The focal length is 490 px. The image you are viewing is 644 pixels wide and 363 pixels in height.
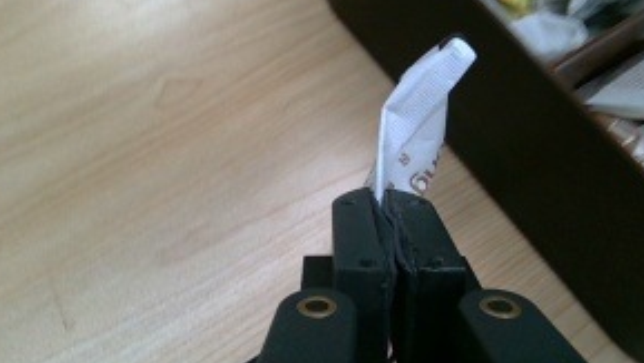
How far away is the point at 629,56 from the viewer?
211 mm

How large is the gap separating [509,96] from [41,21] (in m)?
0.18

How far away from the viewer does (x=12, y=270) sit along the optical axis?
0.525 feet

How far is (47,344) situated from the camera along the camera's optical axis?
0.15m

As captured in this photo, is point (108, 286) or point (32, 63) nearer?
point (108, 286)

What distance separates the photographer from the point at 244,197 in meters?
0.18

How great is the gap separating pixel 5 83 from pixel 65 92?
2.2 centimetres

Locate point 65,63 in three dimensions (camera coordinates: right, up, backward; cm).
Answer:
(-10.1, 4.7, -19.6)

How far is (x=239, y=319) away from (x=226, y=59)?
10.7 cm

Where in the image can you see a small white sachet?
(415,116)

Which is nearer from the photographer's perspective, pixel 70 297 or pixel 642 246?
pixel 642 246

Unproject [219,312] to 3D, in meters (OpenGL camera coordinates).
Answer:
(-0.034, -0.044, -0.161)

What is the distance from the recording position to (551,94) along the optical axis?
0.459 feet

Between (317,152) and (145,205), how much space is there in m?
0.07

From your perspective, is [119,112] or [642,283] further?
[119,112]

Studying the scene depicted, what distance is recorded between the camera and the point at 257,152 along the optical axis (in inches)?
7.40

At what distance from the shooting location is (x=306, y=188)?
0.18 m

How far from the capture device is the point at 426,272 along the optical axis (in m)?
0.08
